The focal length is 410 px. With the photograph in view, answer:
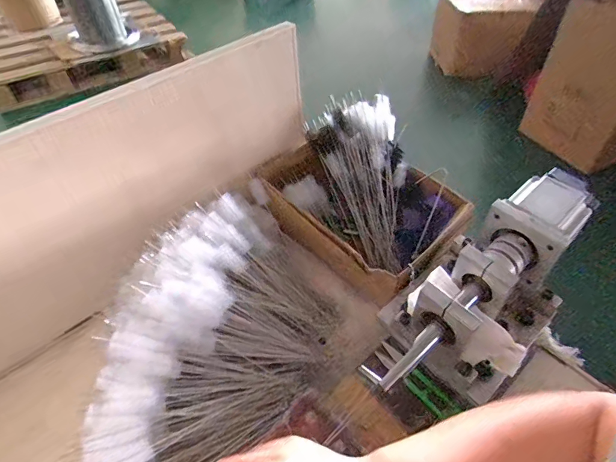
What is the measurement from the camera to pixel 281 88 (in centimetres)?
61.0

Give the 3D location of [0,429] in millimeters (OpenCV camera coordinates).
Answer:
(-379, 245, 535)

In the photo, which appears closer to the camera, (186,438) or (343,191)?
(186,438)

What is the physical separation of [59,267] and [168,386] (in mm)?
243

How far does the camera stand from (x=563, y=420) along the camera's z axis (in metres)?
0.291

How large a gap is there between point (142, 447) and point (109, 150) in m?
0.318

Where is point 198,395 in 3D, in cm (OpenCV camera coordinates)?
(-11.5, 17.4, 44.4)

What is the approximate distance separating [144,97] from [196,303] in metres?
0.237

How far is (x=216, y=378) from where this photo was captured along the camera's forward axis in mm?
458

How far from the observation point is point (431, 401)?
453 mm

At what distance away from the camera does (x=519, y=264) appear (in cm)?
43.5

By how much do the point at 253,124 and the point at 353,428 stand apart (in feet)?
1.431

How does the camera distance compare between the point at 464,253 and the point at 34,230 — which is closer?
the point at 464,253

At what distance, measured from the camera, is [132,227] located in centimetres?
56.3

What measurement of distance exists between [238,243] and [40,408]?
0.336 meters

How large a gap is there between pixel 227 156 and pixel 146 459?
1.323 feet

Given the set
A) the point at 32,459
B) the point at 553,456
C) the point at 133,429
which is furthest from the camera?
the point at 32,459

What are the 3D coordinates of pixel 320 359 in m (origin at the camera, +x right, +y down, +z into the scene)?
(0.017, 0.162, 0.519)

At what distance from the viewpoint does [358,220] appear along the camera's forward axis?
62.1 centimetres

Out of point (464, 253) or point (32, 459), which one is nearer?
point (464, 253)

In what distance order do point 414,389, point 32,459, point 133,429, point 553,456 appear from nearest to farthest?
point 553,456 → point 133,429 → point 414,389 → point 32,459

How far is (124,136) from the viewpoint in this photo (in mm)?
488

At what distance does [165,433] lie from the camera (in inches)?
16.18
